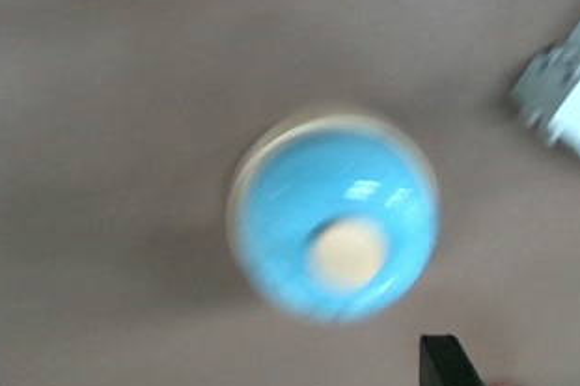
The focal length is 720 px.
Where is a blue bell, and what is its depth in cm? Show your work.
Pixel: (334, 191)
Opposite edges: (332, 114), (332, 321)
Size in pixels = 321 − 114 = 207 px
Real size ≈ 6.2 cm
Distance from the camera = focal length × real size ÷ size in pixels = 720 × 6.2 ÷ 207 = 21.6 cm
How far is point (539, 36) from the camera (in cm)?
22.5
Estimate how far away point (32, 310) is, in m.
0.247
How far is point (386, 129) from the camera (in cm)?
23.1
